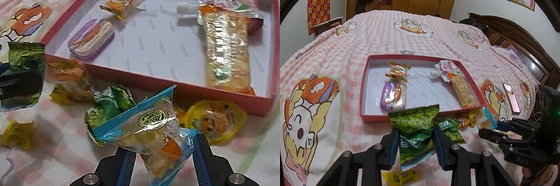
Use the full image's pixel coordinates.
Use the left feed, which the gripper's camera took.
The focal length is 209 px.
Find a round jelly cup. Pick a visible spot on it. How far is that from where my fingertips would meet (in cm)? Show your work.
Where the fingertips would meet: at (167, 144), depth ≈ 12.9 cm
Round jelly cup: at (215, 120), depth ≈ 15.8 cm
Ahead = object depth - fingertip depth = 15.8 - 12.9 = 2.9 cm
Right of the fingertips ≈ 3.8 cm
Down from the fingertips ≈ -1.0 cm
Straight-line distance = √(ahead² + right² + down²) = √(2.9² + 3.8² + (-1.0)²) = 4.9 cm
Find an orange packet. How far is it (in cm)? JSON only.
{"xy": [70, 79], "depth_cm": 18.9}
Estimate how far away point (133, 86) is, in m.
0.200
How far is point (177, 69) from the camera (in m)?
0.210
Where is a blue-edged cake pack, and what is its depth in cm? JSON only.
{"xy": [155, 134], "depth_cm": 10.5}
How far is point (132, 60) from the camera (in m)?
0.229
